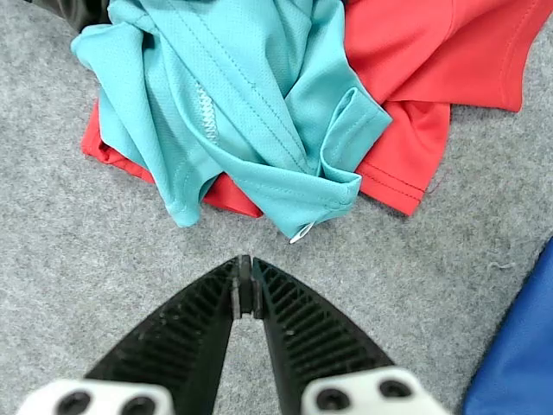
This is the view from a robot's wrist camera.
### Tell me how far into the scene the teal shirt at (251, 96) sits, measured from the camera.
7.1 inches

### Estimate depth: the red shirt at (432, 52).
8.0 inches

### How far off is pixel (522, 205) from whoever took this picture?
9.9 inches

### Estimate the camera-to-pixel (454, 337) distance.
10.3 inches

